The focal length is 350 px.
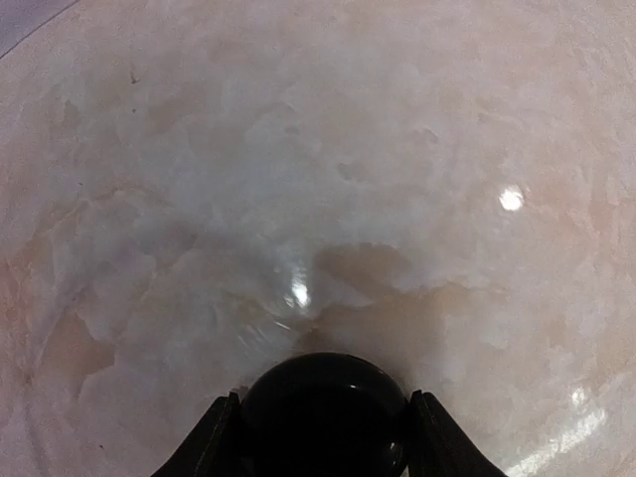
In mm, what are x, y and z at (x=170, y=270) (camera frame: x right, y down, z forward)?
(-49, 10, 108)

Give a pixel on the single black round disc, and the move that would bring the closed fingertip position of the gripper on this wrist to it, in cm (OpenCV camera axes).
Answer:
(323, 407), offset (0.0, -1.0, -1.5)

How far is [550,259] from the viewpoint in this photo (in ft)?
0.337

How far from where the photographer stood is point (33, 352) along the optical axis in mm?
105

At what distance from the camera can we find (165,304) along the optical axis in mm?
106

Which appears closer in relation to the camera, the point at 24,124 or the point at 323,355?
the point at 323,355

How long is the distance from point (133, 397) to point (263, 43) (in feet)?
0.456

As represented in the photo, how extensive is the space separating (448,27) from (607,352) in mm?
143

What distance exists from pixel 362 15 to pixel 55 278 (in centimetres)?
16.1

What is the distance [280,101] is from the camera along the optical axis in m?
0.116

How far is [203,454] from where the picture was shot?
64 millimetres

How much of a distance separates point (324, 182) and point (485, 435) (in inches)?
3.91

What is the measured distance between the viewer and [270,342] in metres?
0.103

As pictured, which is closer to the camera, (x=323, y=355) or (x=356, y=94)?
(x=323, y=355)

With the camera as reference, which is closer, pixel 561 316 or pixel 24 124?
pixel 561 316

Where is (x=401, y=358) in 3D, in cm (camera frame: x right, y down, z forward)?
(2.5, 3.6, 10.0)

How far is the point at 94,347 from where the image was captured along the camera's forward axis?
0.104m

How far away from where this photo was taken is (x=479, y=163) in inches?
4.31
